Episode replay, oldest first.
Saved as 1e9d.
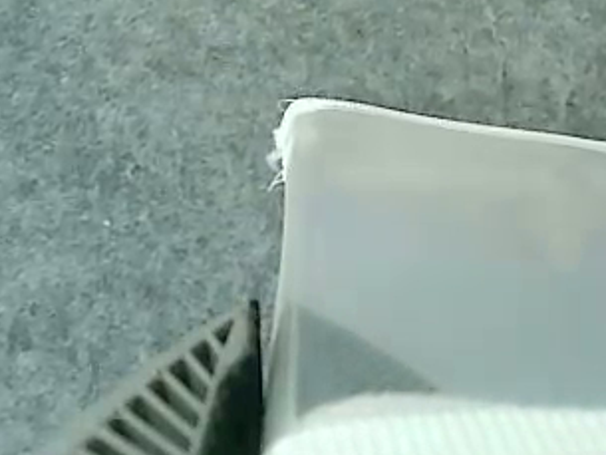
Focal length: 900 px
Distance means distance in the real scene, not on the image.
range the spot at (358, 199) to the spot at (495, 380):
6 cm
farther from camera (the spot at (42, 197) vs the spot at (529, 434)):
the spot at (42, 197)
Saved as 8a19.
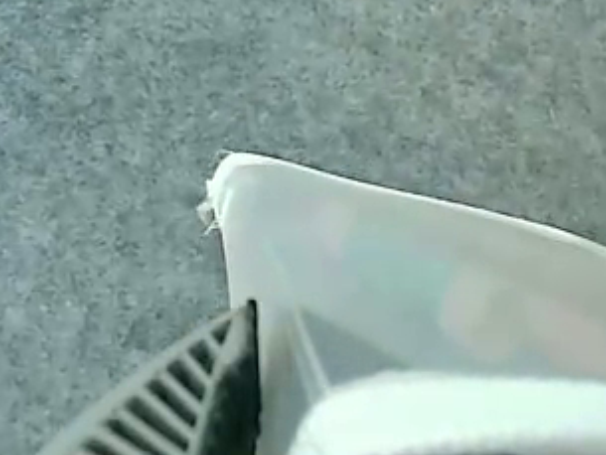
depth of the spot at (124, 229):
27 cm
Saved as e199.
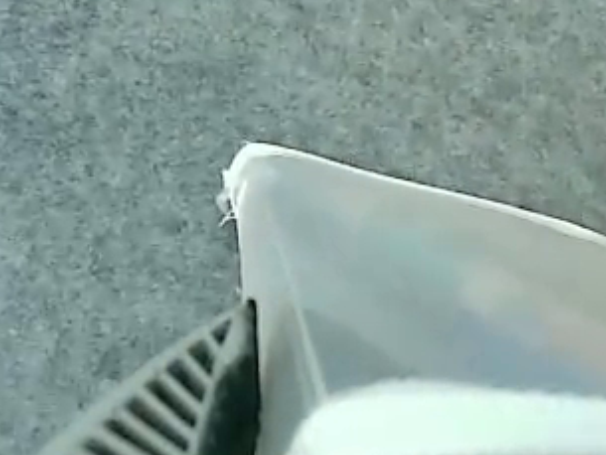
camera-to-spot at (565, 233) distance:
28 cm
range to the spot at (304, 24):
28 cm
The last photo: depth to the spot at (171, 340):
26 cm
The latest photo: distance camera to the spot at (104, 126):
27 cm
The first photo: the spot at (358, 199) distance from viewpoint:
26 cm
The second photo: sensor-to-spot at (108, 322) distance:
27 cm
